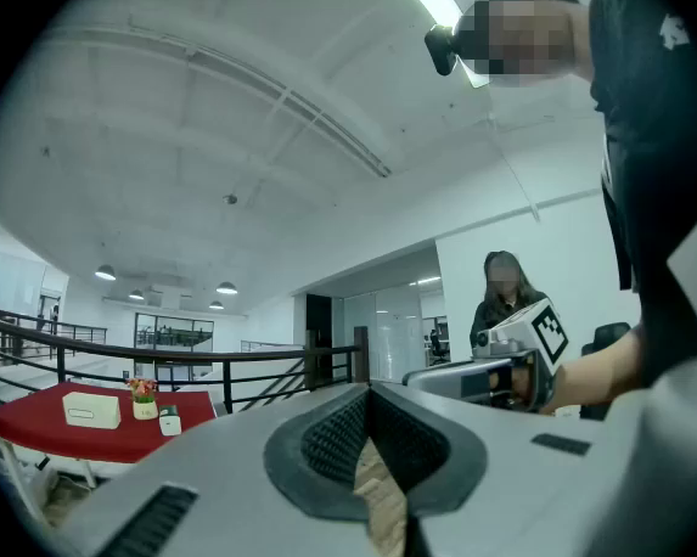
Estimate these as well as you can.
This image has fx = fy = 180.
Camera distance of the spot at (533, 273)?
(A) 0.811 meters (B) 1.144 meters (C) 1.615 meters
(B)
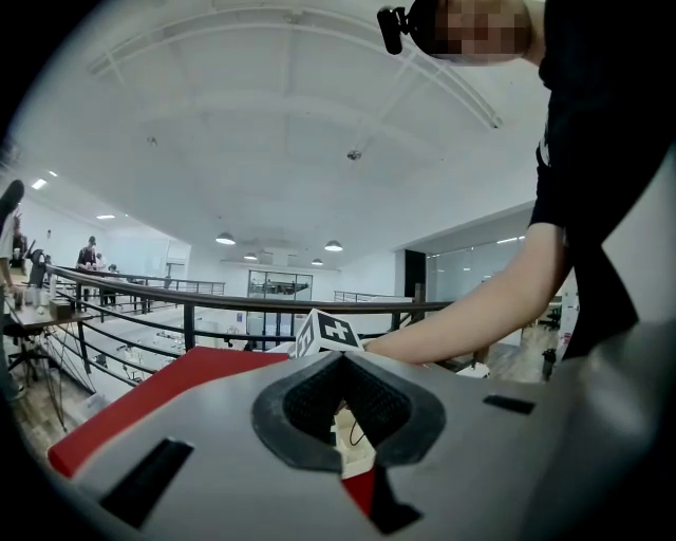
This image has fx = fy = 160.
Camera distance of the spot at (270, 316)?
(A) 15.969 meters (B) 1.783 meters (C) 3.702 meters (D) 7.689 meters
(D)
